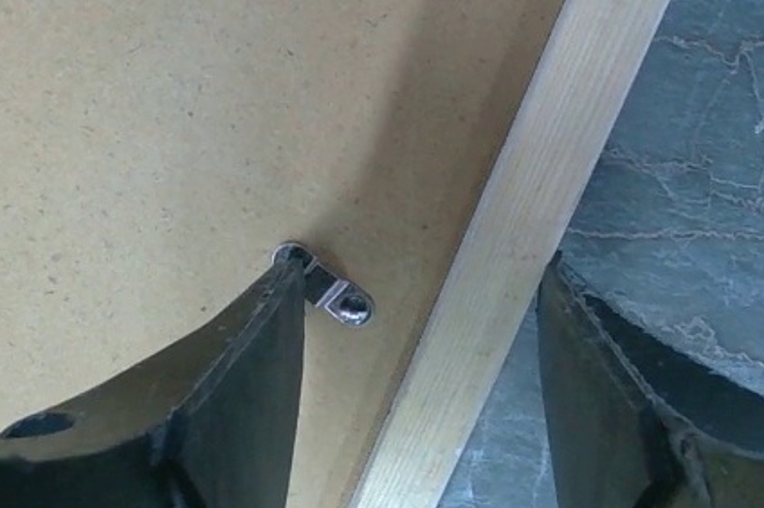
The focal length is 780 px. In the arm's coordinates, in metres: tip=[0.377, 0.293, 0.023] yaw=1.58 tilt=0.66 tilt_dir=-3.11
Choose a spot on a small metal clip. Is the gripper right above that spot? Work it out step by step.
Small metal clip: at (336, 294)
Where the gripper would land: (422, 270)
Error right in the picture ≈ -0.017 m
Error up in the picture ≈ -0.005 m
Picture right, in the arm's axes = (cos(yaw), sin(yaw)) = (cos(1.58), sin(1.58)) = (-0.009, 1.000)
Picture up, in the arm's axes = (-sin(yaw), cos(yaw)) = (-1.000, -0.009)
Move = error right × picture right + error up × picture up = -0.017 × (-0.009, 1.000) + (-0.005) × (-1.000, -0.009) = (0.005, -0.017) m
Goal = tip + move = (0.377, 0.293) + (0.005, -0.017) = (0.382, 0.276) m
Distance to move = √(0.005² + (-0.017)²) = 0.018 m
Lined up (within 0.02 m)? 0.018 < 0.02, so yes
